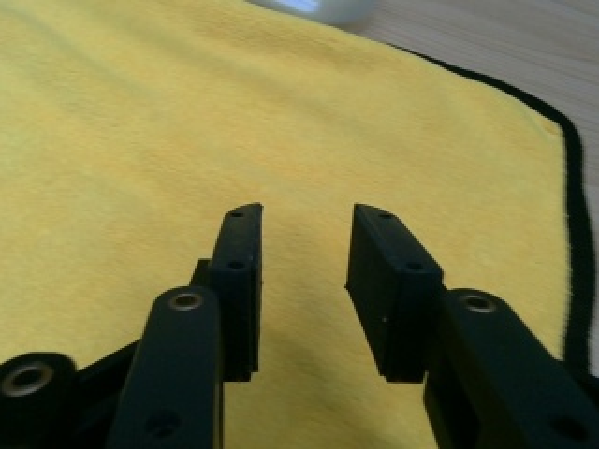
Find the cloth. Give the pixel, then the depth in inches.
column 64, row 141, 6.6 inches
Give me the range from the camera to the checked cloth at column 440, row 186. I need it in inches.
I can't see the checked cloth here.
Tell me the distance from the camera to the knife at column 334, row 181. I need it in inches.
I can't answer that: there isn't a knife in the photo.
